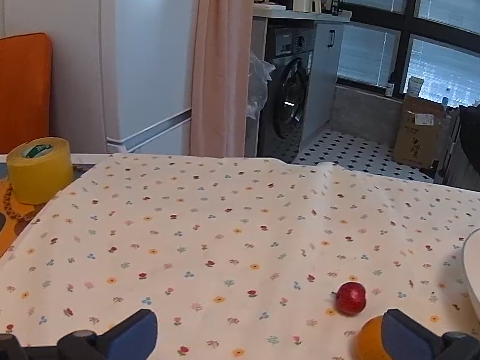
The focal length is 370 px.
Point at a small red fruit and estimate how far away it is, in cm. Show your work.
Position in the image: (349, 298)
Opposite edges: (349, 282), (351, 315)
Apparent size = sqrt((351 - 349)^2 + (315 - 282)^2) = 33 px
Physical size: about 2.5 cm
Distance from the camera = focal length * physical size / apparent size = 370 * 2.5 / 33 = 28.0 cm
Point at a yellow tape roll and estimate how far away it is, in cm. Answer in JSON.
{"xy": [40, 164], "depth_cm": 33.7}
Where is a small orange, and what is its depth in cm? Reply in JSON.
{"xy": [372, 354], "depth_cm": 21.8}
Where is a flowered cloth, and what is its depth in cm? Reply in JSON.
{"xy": [237, 251], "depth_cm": 32.1}
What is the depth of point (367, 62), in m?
2.571
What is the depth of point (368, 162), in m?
2.368
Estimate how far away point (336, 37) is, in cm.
226.9
